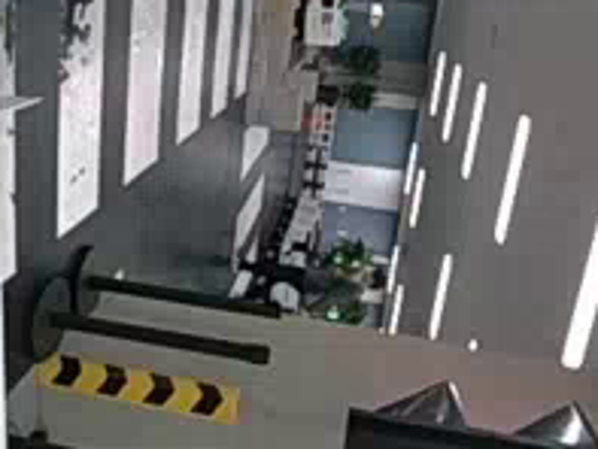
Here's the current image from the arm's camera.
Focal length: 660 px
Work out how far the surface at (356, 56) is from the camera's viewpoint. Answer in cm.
1348.3 centimeters.
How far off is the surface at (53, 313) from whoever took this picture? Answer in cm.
248.9 centimeters.
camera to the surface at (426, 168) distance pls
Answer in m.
12.312 meters.
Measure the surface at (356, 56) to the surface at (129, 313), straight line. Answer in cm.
1125.7 centimeters.
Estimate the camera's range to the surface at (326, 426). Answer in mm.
2520 millimeters.
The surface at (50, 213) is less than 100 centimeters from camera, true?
No.
